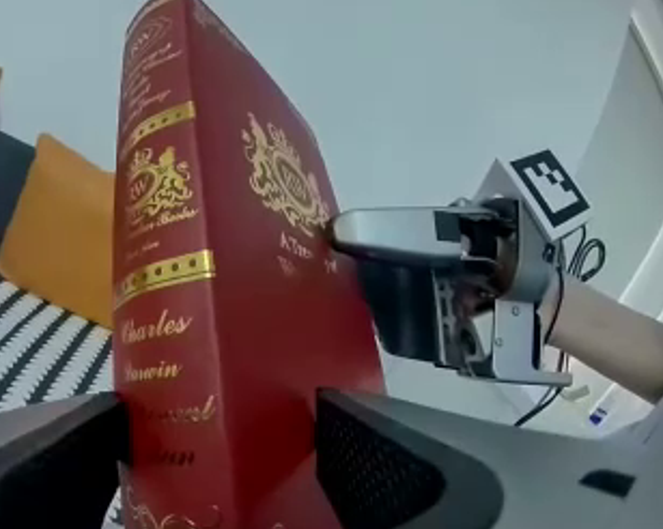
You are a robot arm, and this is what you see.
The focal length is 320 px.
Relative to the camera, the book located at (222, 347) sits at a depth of 73 millimeters.
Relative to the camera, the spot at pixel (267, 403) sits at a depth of 83 millimeters.
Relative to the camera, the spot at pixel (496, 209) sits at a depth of 213 millimeters.
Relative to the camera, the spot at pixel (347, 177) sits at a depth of 948 millimeters.
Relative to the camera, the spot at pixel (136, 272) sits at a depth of 79 millimeters.
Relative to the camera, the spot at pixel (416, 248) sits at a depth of 182 millimeters.
